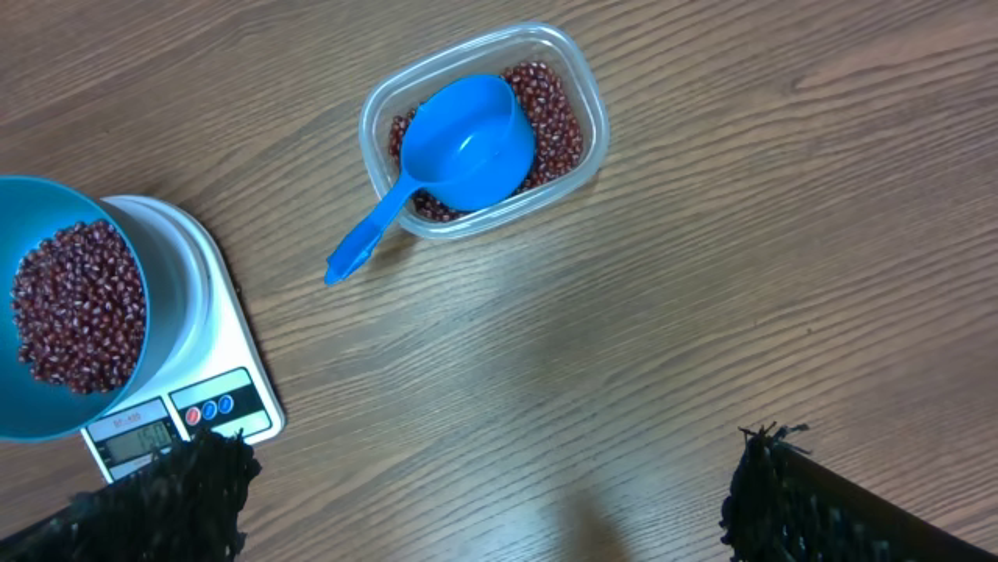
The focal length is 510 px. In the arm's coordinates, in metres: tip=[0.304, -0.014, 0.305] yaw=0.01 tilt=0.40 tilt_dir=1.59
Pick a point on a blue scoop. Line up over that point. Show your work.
Blue scoop: at (470, 133)
Going straight down, the gripper lands at: (499, 309)
Offset right in the image ~ -0.021 m
Offset up in the image ~ 0.126 m
Image right, in the arm's axes = (cos(yaw), sin(yaw)) = (cos(0.01), sin(0.01)) = (1.000, 0.010)
Image up, in the arm's axes = (-sin(yaw), cos(yaw)) = (-0.010, 1.000)
Move = offset right * image right + offset up * image up = -0.021 * (1.000, 0.010) + 0.126 * (-0.010, 1.000) = (-0.022, 0.126) m
New position = tip + move = (0.304, -0.014) + (-0.022, 0.126) = (0.282, 0.112) m
Length of the move = sqrt((-0.022)**2 + 0.126**2) = 0.128 m
Lined up to begin with (within 0.02 m)? 0.128 >= 0.02, so no
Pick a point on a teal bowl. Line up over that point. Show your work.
Teal bowl: at (47, 412)
Going straight down, the gripper lands at: (499, 309)
Offset right in the image ~ -0.307 m
Offset up in the image ~ -0.065 m
Image right, in the arm's axes = (cos(yaw), sin(yaw)) = (cos(0.01), sin(0.01)) = (1.000, 0.010)
Image up, in the arm's axes = (-sin(yaw), cos(yaw)) = (-0.010, 1.000)
Move = offset right * image right + offset up * image up = -0.307 * (1.000, 0.010) + (-0.065) * (-0.010, 1.000) = (-0.306, -0.068) m
New position = tip + move = (0.304, -0.014) + (-0.306, -0.068) = (-0.002, -0.082) m
Length of the move = sqrt((-0.306)**2 + (-0.068)**2) = 0.313 m
Lined up to begin with (within 0.02 m)? 0.313 >= 0.02, so no
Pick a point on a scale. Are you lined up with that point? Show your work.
Scale: at (209, 391)
Going straight down, the gripper lands at: (499, 309)
Offset right in the image ~ -0.230 m
Offset up in the image ~ -0.064 m
Image right, in the arm's axes = (cos(yaw), sin(yaw)) = (cos(0.01), sin(0.01)) = (1.000, 0.010)
Image up, in the arm's axes = (-sin(yaw), cos(yaw)) = (-0.010, 1.000)
Move = offset right * image right + offset up * image up = -0.230 * (1.000, 0.010) + (-0.064) * (-0.010, 1.000) = (-0.229, -0.066) m
New position = tip + move = (0.304, -0.014) + (-0.229, -0.066) = (0.075, -0.080) m
Length of the move = sqrt((-0.229)**2 + (-0.066)**2) = 0.238 m
Lined up (within 0.02 m)? 0.238 >= 0.02, so no
